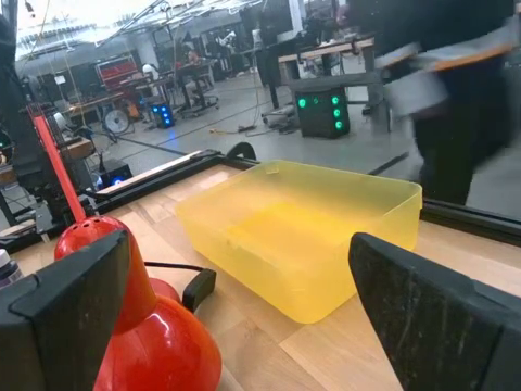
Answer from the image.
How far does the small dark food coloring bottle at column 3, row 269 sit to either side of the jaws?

Around 26.2cm left.

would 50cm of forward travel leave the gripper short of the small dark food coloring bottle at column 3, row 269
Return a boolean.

false

